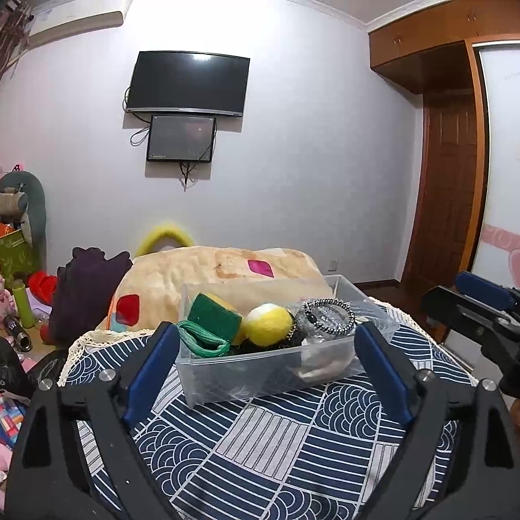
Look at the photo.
Turn this picture through a half turn: is the dark purple garment at x=88, y=282 then on the left or right of it? Answer: Right
If the dark purple garment at x=88, y=282 were pushed a little toward the right edge of the frame, would it get farther from the centre? Answer: No
